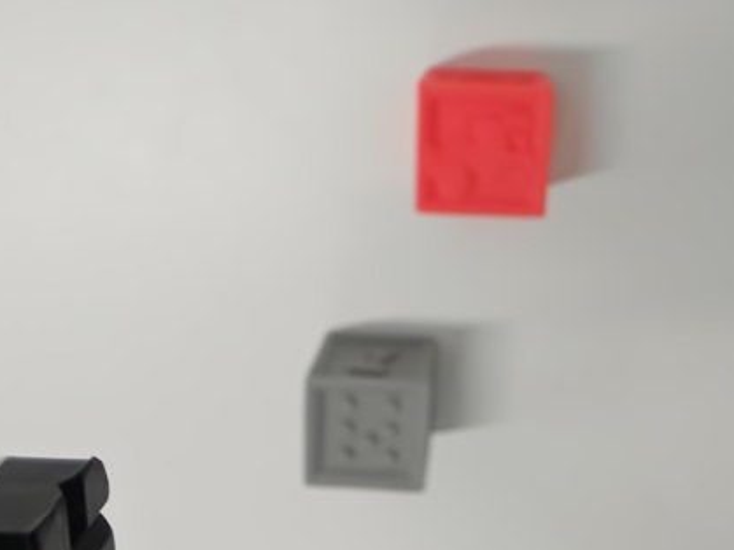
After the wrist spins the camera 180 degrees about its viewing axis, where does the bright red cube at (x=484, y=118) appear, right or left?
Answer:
Left
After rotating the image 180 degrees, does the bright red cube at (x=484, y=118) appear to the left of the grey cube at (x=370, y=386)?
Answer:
Yes
